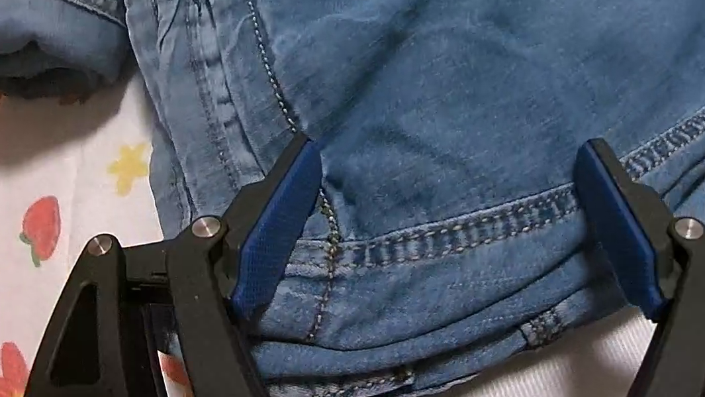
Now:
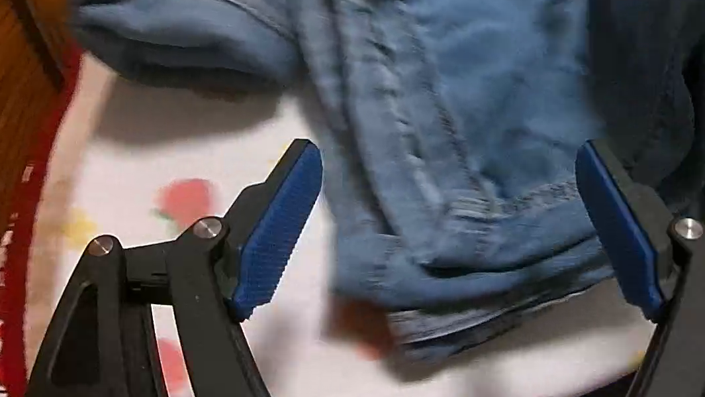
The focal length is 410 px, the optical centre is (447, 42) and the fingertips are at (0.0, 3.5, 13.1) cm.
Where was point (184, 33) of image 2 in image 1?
[6, 39]
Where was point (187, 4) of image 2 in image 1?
[6, 7]
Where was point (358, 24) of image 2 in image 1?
out of view
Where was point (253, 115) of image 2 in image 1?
[96, 117]
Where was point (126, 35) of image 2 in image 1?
out of view
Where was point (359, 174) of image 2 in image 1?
[179, 177]
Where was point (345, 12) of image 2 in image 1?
out of view
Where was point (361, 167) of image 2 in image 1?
[179, 168]
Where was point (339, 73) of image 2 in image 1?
[155, 44]
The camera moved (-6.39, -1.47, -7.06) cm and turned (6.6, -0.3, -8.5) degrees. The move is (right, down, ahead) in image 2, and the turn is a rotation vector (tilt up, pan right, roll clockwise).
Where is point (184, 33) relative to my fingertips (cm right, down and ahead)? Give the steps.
Match in image 1: (6, 39)
Lens distortion: too large to triangulate
Depth ≈ 17.3 cm
Right of the camera ≈ -13.0 cm
Down from the camera ≈ -0.5 cm
Offset = (right, down, depth) − fingertips = (-13.0, -0.5, 17.3) − (0.0, 3.5, 13.1) = (-13.0, -4.0, 4.2) cm
Would the fingertips close on that exact spot? no
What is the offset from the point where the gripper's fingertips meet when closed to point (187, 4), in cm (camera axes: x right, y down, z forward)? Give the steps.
Match in image 1: (6, 7)
Lens distortion: too large to triangulate
Depth ≈ 17.5 cm
Right of the camera ≈ -13.1 cm
Down from the camera ≈ -1.9 cm
Offset = (right, down, depth) − fingertips = (-13.1, -1.9, 17.5) − (0.0, 3.5, 13.1) = (-13.1, -5.4, 4.4) cm
Would the fingertips close on that exact spot? no
